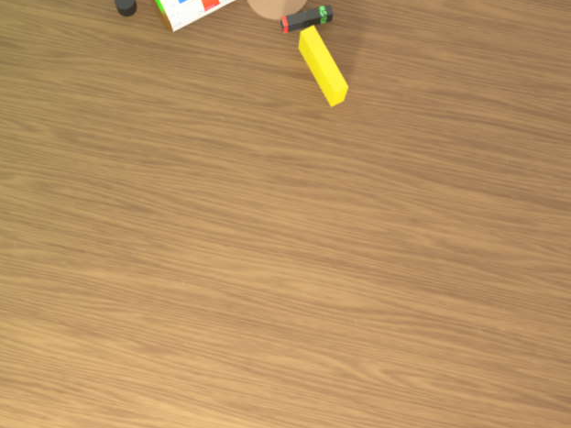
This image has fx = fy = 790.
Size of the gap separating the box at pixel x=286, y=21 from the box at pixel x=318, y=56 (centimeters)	2
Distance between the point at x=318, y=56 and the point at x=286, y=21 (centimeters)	8
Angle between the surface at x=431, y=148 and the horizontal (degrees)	0
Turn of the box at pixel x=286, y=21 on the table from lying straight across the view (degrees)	15
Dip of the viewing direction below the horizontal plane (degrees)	79
